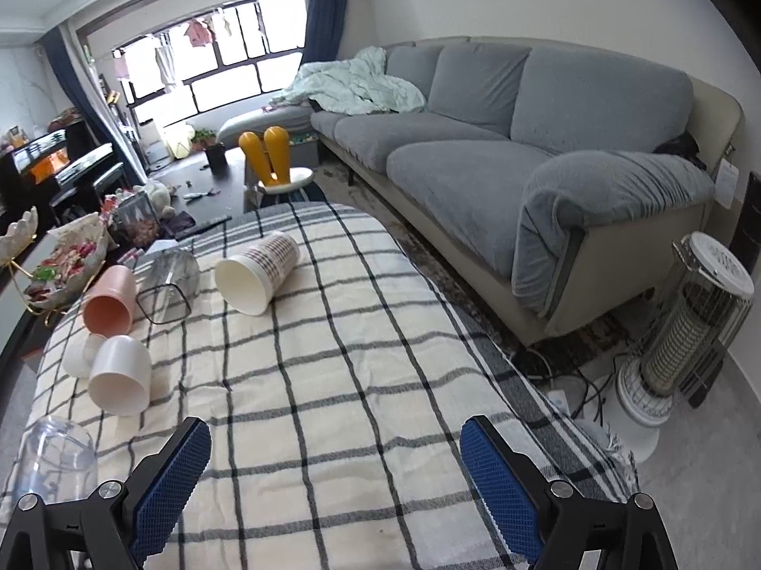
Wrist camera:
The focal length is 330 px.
In a horizontally mirrored copy of this shot, the pink cup seen at (110, 304) sits on which side of the patterned paper cup seen at (250, 278), right or left?
1: right
2: left
1: right
Trading the positions of the small white paper cup seen at (119, 387) and the patterned paper cup seen at (250, 278), which of them, the small white paper cup seen at (119, 387) or the patterned paper cup seen at (250, 278), moves to the right?
1: the patterned paper cup
2: the small white paper cup
2: the small white paper cup
If this photo were flipped left to right, which half would the small white paper cup seen at (119, 387) appear in, left or right?
1: right
2: left
1: right
